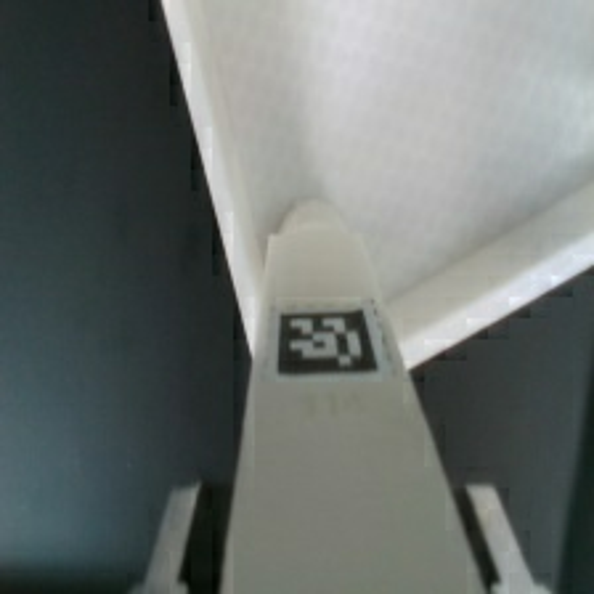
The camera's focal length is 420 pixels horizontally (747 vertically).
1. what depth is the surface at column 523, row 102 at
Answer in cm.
16
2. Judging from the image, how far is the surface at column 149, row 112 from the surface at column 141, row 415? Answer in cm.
8
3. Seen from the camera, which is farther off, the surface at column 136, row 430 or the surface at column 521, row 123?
surface at column 136, row 430
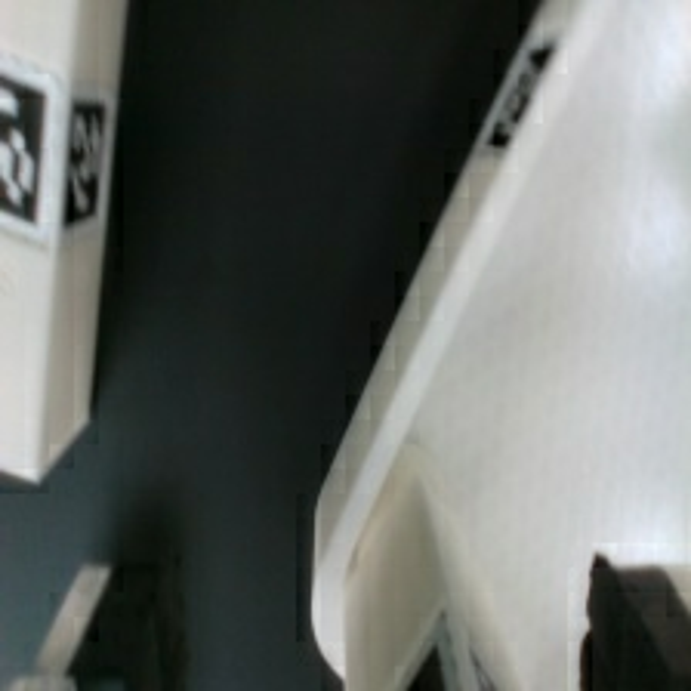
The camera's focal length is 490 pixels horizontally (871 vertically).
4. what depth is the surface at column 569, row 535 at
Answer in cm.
17
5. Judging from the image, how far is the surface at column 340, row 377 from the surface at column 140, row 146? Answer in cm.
8
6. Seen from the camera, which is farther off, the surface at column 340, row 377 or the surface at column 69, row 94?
surface at column 340, row 377
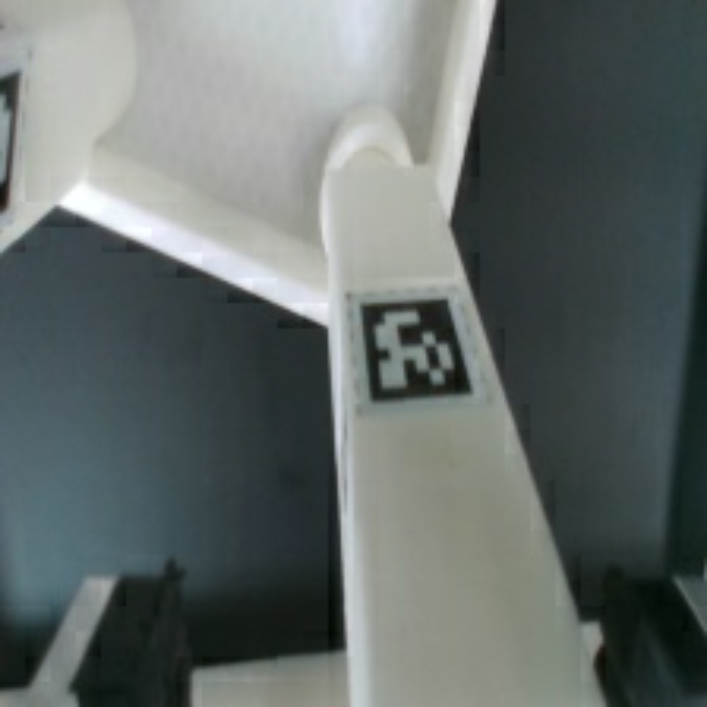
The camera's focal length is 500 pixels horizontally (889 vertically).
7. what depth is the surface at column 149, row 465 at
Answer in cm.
22
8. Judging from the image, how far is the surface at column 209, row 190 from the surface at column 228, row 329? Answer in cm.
3
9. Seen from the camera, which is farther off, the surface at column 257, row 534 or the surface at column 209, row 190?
surface at column 257, row 534
